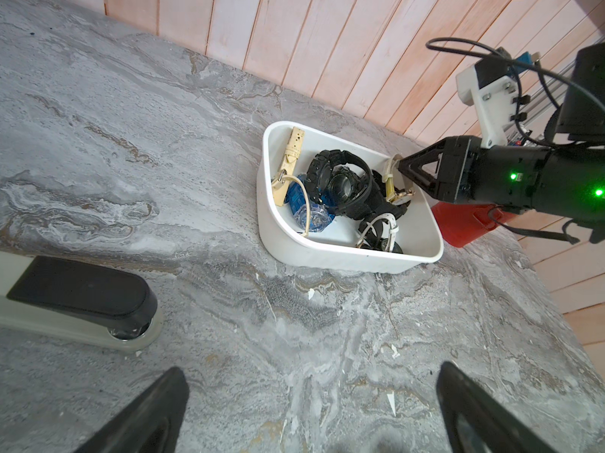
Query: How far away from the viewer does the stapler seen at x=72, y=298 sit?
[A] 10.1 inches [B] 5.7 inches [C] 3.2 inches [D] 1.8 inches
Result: [B] 5.7 inches
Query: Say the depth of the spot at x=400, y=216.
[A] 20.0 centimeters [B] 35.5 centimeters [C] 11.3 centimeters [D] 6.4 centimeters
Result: [B] 35.5 centimeters
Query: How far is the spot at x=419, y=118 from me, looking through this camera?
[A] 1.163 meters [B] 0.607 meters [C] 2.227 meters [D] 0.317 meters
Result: [B] 0.607 meters
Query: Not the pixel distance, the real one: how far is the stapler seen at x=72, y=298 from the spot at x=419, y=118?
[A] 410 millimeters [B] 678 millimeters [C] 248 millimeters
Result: [B] 678 millimeters
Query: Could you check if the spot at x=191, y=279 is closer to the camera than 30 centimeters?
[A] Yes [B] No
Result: [A] Yes
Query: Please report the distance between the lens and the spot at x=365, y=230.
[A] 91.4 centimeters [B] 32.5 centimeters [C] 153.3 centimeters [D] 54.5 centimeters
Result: [B] 32.5 centimeters
